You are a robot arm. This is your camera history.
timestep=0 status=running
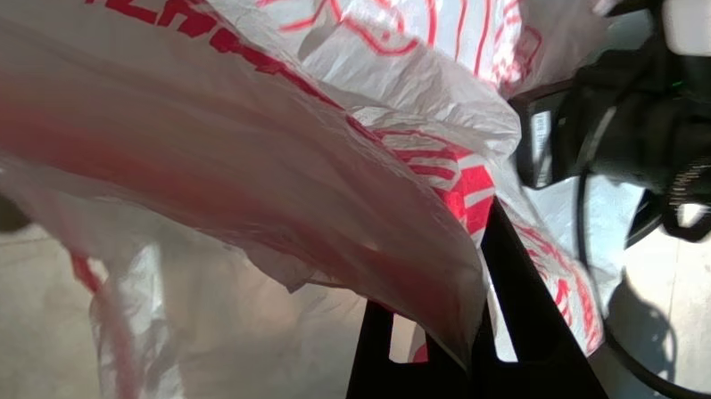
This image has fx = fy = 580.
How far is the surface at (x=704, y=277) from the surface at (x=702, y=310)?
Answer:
Best guess: 0.052m.
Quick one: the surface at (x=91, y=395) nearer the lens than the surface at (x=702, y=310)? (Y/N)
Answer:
Y.
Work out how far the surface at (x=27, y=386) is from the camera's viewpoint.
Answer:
The depth is 0.614m.
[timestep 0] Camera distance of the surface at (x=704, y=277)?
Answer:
Somewhere near 0.777m.
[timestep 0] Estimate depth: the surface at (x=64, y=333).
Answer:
Approximately 0.607m.
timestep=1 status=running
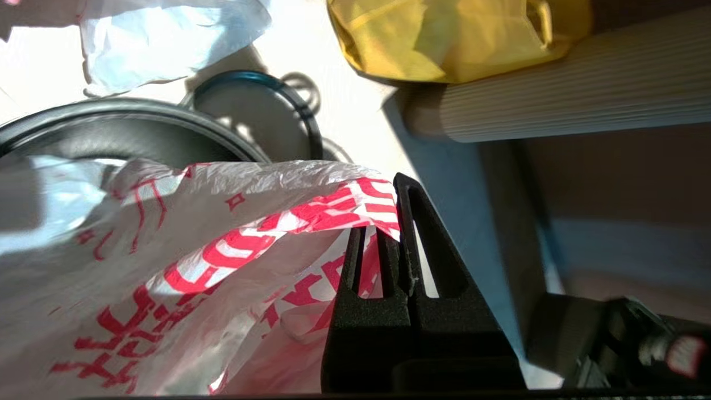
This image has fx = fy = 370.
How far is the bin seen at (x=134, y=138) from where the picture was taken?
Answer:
Around 0.320m.
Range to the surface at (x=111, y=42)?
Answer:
Roughly 0.451m.
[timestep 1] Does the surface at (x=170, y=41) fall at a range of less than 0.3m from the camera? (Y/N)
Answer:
N.
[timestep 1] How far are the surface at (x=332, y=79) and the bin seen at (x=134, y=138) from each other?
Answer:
0.470m or so.
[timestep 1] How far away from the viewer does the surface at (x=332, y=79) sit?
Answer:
Around 0.729m.
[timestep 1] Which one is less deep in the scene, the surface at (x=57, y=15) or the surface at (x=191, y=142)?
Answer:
The surface at (x=191, y=142).
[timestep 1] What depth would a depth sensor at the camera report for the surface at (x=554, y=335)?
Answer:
Somewhere near 1.159m.
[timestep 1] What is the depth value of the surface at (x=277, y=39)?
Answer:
Roughly 0.651m.
